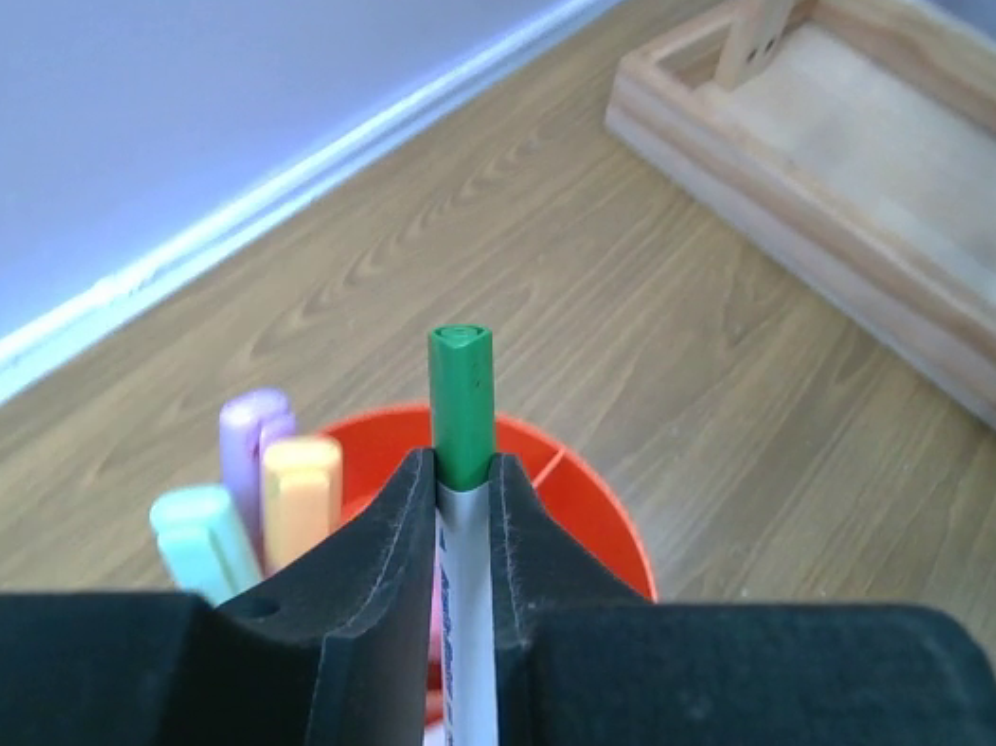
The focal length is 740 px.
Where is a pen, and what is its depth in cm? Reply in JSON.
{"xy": [203, 544], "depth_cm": 20.3}
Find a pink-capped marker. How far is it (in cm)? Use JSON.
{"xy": [247, 415], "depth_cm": 22.4}
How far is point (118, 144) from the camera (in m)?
0.370
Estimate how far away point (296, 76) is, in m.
0.429
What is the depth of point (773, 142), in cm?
50.5
